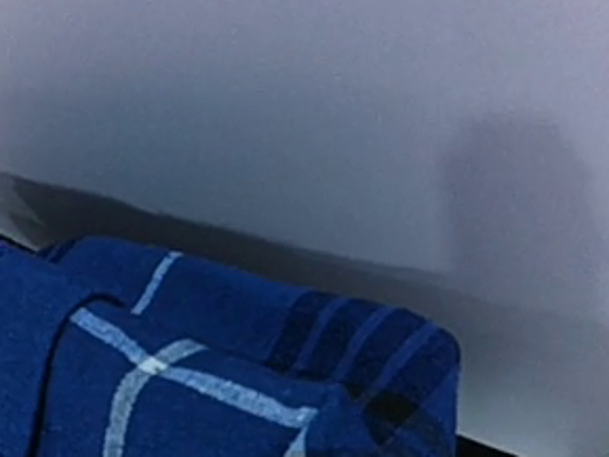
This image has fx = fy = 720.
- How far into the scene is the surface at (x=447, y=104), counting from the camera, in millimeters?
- Close to 171 mm.
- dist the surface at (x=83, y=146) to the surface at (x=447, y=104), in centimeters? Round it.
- The distance is about 11 cm.
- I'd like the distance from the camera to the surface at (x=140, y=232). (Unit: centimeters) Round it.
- It's about 25 cm away.
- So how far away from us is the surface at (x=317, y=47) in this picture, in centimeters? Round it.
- It's 17 cm away.
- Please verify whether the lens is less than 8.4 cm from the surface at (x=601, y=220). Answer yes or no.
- No
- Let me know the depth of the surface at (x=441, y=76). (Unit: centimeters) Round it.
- It's about 17 cm away.
